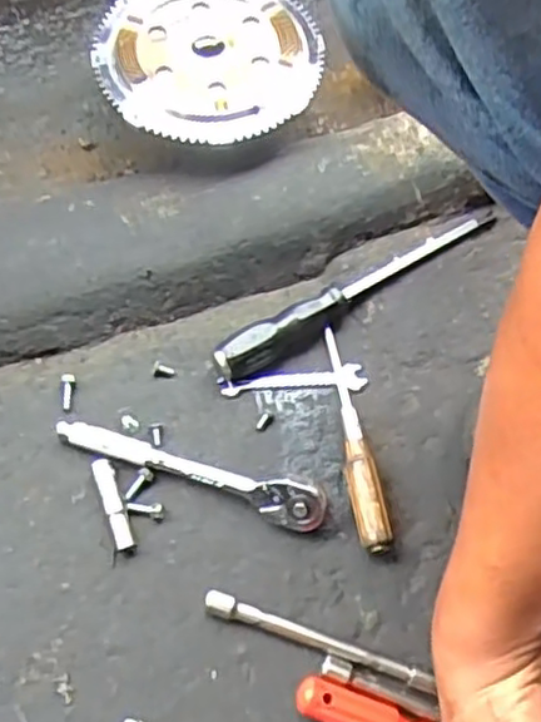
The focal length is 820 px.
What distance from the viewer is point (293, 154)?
66.8 centimetres

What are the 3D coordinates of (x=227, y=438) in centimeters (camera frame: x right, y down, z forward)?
(-3.2, 5.7, 60.6)

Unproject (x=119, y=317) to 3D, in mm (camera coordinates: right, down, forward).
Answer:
(-117, -33, 628)

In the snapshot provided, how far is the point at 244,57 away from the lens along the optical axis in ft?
2.21

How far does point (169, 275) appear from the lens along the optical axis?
62.7cm

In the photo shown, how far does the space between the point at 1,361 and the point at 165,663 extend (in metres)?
0.25

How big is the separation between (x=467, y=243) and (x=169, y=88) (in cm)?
27.0

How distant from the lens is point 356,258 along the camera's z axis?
66.8 cm

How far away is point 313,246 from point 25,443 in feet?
0.88

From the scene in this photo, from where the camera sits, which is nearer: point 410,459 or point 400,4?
point 400,4

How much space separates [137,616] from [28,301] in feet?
0.80

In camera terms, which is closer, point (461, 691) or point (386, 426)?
point (461, 691)

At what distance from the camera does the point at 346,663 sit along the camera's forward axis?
0.54 meters

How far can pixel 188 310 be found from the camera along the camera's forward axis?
64.0 cm

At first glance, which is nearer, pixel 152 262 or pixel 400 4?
pixel 400 4

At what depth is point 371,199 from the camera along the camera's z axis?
0.66m

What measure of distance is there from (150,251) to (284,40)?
0.22m

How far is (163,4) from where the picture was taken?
2.246ft

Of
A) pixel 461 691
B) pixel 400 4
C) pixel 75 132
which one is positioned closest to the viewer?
pixel 400 4

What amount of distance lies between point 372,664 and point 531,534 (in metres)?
0.25

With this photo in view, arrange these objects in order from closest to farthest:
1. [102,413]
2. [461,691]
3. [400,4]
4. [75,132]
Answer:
[400,4]
[461,691]
[102,413]
[75,132]

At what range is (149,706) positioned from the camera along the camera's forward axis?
0.53 metres

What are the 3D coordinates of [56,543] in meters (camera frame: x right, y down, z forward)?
(-0.149, 0.127, 0.567)
